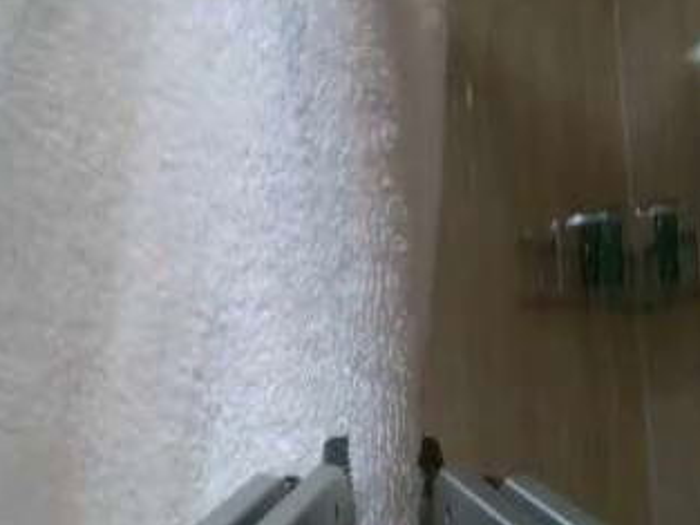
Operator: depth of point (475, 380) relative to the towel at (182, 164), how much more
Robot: ~75.6 cm.
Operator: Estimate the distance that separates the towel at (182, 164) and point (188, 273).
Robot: ~3.2 cm.
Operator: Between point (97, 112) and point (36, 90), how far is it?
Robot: ~2.6 cm.
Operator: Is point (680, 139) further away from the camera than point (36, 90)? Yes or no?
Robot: Yes.
